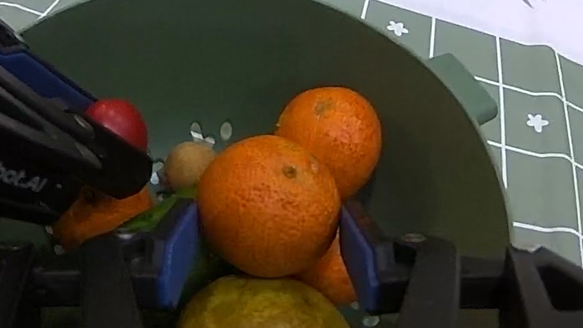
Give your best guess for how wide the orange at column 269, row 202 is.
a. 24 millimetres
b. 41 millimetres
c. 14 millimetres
b
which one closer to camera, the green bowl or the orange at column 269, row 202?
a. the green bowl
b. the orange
b
